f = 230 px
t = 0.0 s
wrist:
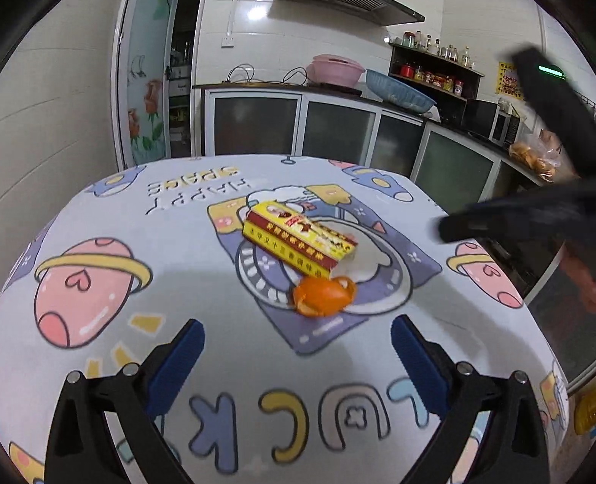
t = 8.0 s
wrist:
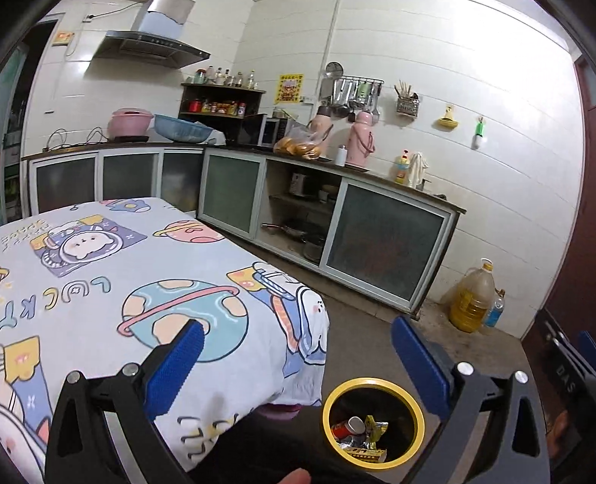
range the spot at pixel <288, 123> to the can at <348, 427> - 1744 mm
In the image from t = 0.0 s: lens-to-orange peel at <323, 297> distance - 192 mm
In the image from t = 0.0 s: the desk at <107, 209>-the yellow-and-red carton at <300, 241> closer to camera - The yellow-and-red carton
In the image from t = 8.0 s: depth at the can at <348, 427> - 510 mm
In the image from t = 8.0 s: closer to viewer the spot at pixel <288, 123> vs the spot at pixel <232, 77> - The spot at pixel <288, 123>
